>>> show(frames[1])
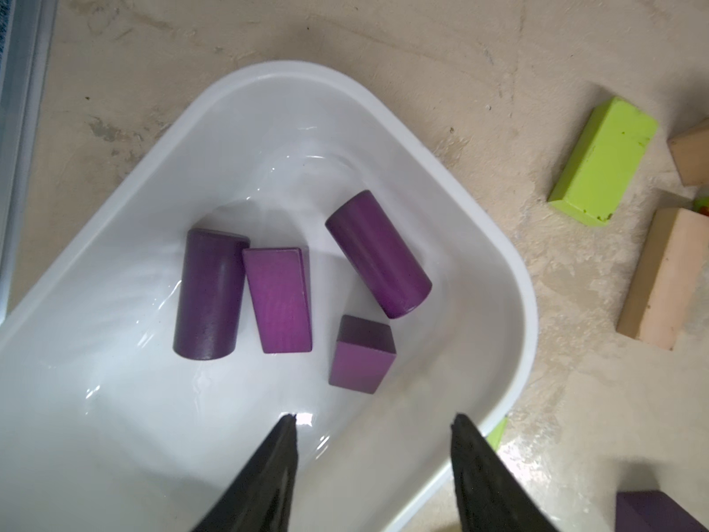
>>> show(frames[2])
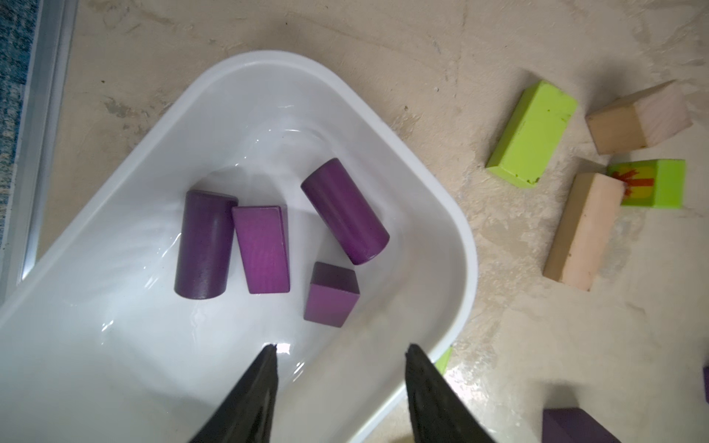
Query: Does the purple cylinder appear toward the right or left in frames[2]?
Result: left
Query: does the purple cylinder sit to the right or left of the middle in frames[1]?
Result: left
